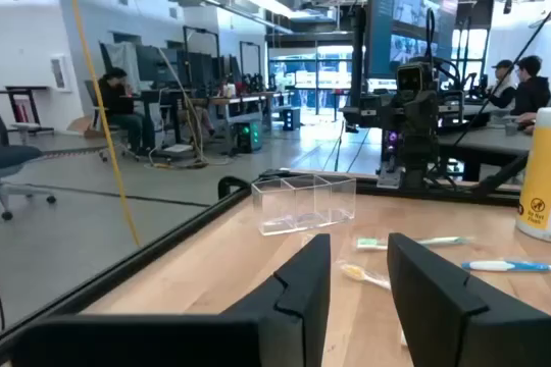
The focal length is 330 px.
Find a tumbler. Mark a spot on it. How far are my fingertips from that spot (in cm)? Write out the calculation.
Where the fingertips would meet: pixel (356, 244), depth: about 11.0 cm
Tumbler: pixel (304, 202), depth: about 59.6 cm
Forward = object depth - fingertip depth = 59.6 - 11.0 = 48.6 cm
Right of the fingertips: about -4.9 cm
Down from the fingertips: about 0.9 cm
Distance = sqrt(forward^2 + right^2 + down^2) = sqrt(48.6^2 + (-4.9)^2 + 0.9^2) = 48.9 cm
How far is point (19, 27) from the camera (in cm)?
511.6
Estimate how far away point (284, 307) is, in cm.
6.1
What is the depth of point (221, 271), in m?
0.454
